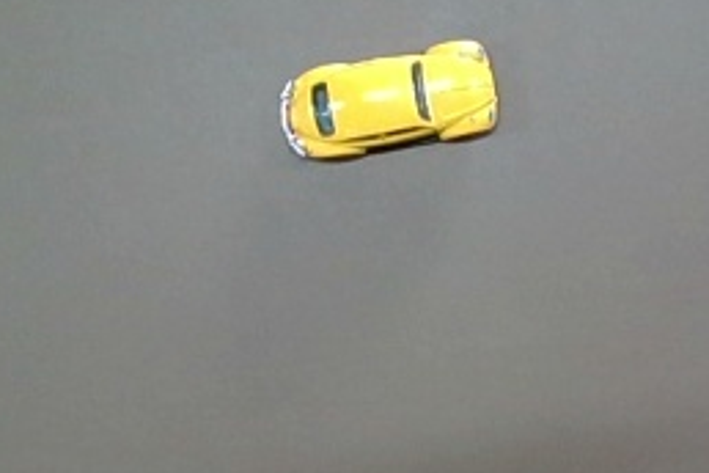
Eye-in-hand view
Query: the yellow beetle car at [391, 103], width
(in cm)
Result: 4.3cm
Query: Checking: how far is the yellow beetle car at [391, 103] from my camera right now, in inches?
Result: 20.7in
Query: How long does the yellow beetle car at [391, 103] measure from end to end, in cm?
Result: 11.0cm
